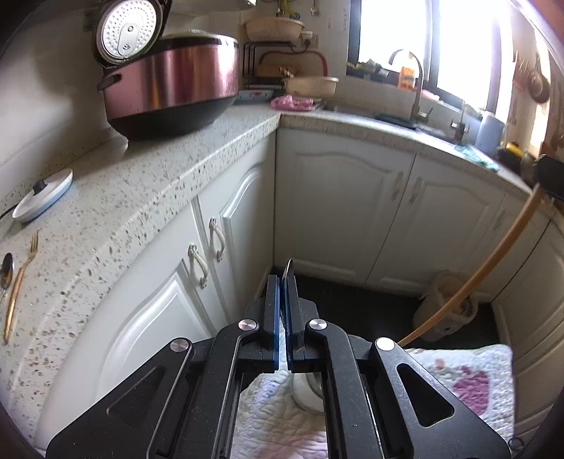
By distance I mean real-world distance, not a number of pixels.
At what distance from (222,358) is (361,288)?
42.40 inches

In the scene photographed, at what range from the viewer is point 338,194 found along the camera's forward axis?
0.734 m

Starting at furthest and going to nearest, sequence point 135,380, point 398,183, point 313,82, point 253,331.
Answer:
point 313,82 > point 398,183 > point 253,331 > point 135,380

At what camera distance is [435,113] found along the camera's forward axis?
765 millimetres

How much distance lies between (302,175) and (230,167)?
0.377 m

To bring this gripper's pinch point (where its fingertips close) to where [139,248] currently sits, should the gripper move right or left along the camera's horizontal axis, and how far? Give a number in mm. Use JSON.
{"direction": "left", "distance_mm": 146}

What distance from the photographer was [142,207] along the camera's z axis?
0.631 ft

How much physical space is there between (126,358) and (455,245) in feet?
3.514

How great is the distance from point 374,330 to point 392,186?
62.3 cm

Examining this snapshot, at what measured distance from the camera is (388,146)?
57.2cm

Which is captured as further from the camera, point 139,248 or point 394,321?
point 394,321

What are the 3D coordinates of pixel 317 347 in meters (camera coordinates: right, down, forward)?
(0.015, 0.045, 0.075)

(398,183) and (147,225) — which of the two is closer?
(147,225)

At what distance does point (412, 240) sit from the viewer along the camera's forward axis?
0.750m

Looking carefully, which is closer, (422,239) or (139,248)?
(139,248)

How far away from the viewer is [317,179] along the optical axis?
2.377 ft

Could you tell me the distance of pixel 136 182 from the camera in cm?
23.7

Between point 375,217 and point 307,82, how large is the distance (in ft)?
1.966

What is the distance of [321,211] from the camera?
0.800 metres

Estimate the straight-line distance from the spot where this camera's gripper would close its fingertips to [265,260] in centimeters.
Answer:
77.5

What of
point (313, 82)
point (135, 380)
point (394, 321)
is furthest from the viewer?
point (394, 321)

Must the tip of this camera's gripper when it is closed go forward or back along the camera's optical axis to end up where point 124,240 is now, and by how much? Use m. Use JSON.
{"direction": "forward", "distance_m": 0.042}

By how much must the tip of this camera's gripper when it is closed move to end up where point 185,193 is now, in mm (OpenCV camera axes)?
(-119, -83, 129)

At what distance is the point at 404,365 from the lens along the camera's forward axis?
0.053 metres

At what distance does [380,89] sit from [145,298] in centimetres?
125.3

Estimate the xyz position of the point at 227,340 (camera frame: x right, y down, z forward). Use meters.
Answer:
(-0.019, 0.040, 0.071)

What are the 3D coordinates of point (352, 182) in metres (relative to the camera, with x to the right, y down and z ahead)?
(0.246, -0.165, 0.689)
